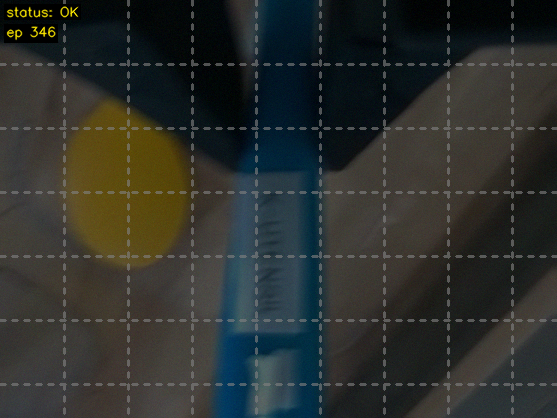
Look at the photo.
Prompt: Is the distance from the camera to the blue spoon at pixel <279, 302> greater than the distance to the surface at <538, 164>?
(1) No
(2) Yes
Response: 1

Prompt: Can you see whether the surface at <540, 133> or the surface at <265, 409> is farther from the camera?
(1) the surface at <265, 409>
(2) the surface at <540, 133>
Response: 2

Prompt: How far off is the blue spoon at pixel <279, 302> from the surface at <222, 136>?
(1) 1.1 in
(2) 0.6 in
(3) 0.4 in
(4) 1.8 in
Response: 1

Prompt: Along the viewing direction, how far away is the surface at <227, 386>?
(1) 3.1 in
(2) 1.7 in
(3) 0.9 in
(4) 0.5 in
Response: 1

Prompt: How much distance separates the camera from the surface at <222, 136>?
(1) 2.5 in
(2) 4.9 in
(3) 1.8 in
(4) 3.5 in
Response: 4

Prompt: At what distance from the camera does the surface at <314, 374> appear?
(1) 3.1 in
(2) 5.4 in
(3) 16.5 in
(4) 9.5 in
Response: 1

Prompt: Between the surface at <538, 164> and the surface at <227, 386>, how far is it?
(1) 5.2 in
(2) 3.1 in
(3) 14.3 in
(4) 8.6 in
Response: 1

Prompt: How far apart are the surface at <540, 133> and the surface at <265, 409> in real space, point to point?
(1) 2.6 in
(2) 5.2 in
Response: 2

